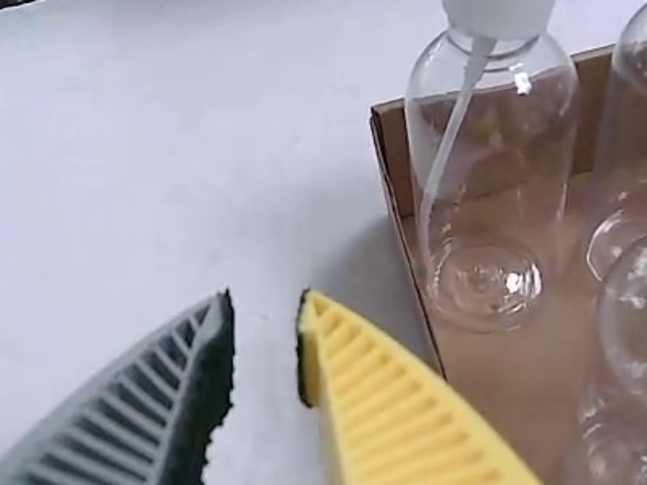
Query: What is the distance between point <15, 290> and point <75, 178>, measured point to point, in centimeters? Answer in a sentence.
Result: The vector from point <15, 290> to point <75, 178> has a length of 5.6 centimeters.
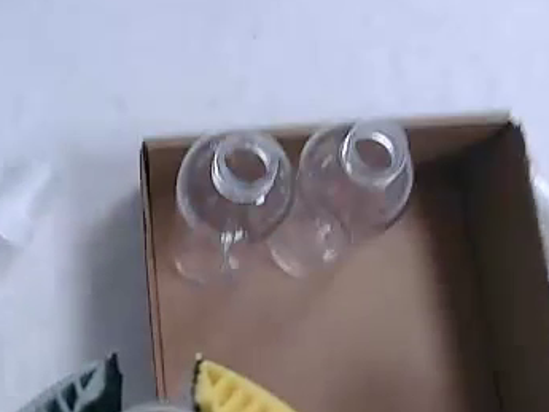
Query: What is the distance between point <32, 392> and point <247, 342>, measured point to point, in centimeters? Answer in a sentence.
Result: The vector from point <32, 392> to point <247, 342> has a length of 9.5 centimeters.
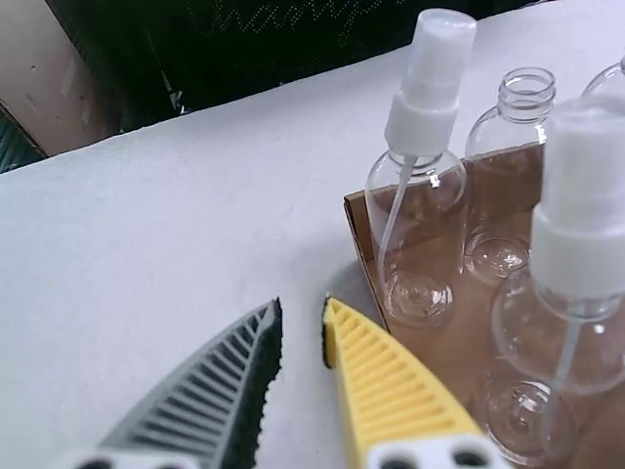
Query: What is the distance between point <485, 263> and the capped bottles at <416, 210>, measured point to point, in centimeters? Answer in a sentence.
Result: The vector from point <485, 263> to the capped bottles at <416, 210> has a length of 9.8 centimeters.
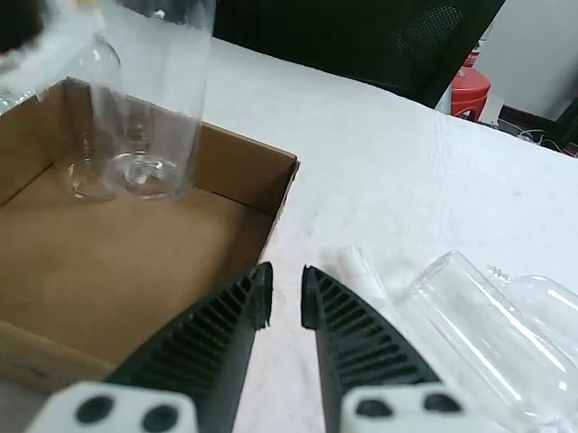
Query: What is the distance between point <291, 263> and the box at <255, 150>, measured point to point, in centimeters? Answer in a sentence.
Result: The vector from point <291, 263> to the box at <255, 150> has a length of 7.5 centimeters.
